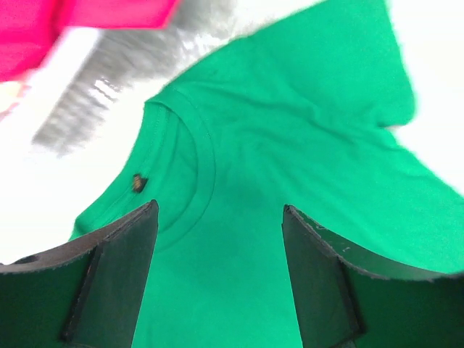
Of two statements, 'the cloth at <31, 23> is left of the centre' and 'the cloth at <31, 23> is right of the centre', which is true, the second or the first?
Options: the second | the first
the first
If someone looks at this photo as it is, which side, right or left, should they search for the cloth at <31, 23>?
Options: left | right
left
